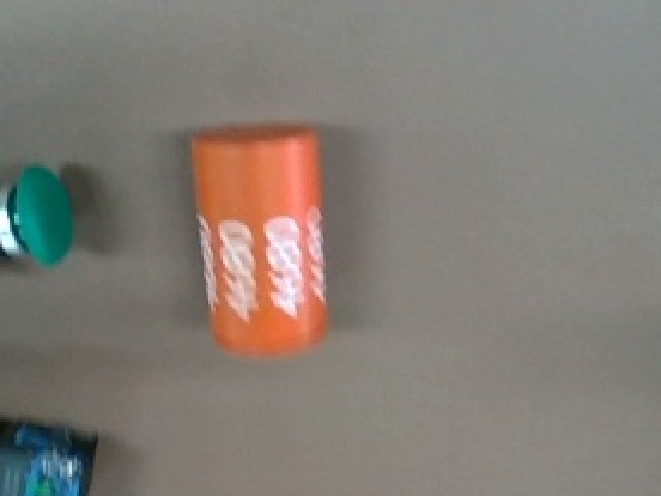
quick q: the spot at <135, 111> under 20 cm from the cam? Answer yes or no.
no
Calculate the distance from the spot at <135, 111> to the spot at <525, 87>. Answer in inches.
around 5.9 in
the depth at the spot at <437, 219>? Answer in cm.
around 37.3 cm
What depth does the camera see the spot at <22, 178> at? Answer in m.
around 0.345 m
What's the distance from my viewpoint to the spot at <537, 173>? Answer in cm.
around 36.7 cm
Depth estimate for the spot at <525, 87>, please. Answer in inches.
around 14.1 in
